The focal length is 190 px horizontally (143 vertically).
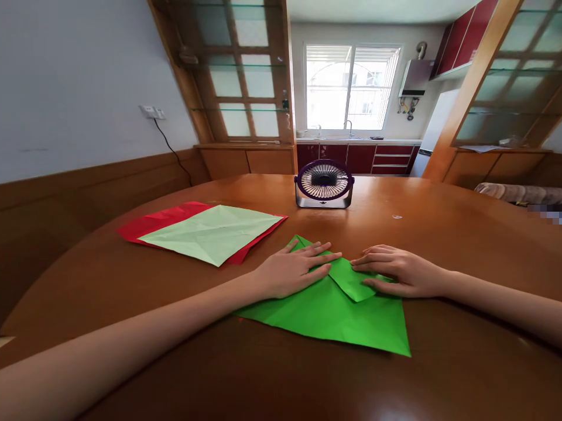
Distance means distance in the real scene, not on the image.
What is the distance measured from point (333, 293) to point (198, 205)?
487mm

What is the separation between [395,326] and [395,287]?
0.057 m

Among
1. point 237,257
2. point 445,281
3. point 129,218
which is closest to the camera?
point 445,281

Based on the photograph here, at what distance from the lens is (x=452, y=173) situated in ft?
4.882

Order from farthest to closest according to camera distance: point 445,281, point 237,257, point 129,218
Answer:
point 129,218
point 237,257
point 445,281

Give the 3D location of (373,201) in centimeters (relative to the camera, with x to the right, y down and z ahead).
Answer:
(31.3, -4.3, 57.8)

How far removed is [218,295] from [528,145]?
2.925 m

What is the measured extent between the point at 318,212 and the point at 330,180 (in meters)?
0.127

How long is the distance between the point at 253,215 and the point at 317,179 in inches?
8.42

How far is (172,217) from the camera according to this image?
0.530 metres

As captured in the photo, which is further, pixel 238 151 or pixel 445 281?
pixel 238 151

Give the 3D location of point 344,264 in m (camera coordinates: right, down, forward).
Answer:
(0.113, 0.127, 0.311)

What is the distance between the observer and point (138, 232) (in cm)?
47.0

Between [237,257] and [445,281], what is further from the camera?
[237,257]

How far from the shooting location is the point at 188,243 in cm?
42.1

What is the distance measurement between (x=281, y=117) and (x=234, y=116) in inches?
23.27

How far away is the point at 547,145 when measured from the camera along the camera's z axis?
127.0 centimetres

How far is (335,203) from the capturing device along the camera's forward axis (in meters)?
0.545

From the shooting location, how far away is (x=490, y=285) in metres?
0.190

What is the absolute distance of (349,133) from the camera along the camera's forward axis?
118.78 inches

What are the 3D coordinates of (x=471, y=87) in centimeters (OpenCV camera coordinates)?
(149.4, -130.2, 121.0)

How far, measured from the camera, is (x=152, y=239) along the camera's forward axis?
0.447 metres
